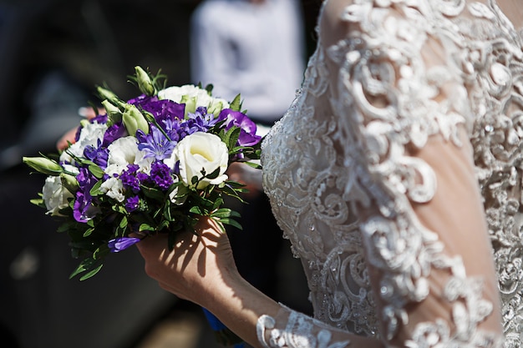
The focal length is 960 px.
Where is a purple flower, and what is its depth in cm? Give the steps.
Pixel: (159, 108)
Endpoints: (128, 101), (184, 114)
Apparent size = √((184 - 128)² + (114 - 101)²) = 57 px
Physical size ≈ 5.9 cm
Distance = focal length × physical size / apparent size = 960 × 5.9 / 57 = 99.4 cm
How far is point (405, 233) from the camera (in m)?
0.757
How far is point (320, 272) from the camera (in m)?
0.918
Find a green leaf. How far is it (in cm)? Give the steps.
Pixel: (86, 267)
Endpoints: (69, 275), (99, 261)
Apparent size = √((99 - 69)² + (275 - 261)²) = 33 px
Physical size ≈ 3.3 cm
Distance = focal length × physical size / apparent size = 960 × 3.3 / 33 = 96.0 cm
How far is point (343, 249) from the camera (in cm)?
87.0
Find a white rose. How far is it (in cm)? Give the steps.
Pixel: (194, 93)
Endpoints: (158, 92), (229, 105)
Apparent size = √((229 - 158)² + (105 - 92)²) = 72 px
Physical size ≈ 7.8 cm
Distance = focal length × physical size / apparent size = 960 × 7.8 / 72 = 104.0 cm
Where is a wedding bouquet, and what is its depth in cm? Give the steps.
Pixel: (148, 172)
Endpoints: (58, 229), (243, 112)
Apparent size = √((243 - 58)² + (229 - 112)²) = 219 px
Physical size ≈ 21.7 cm
Distance = focal length × physical size / apparent size = 960 × 21.7 / 219 = 95.1 cm
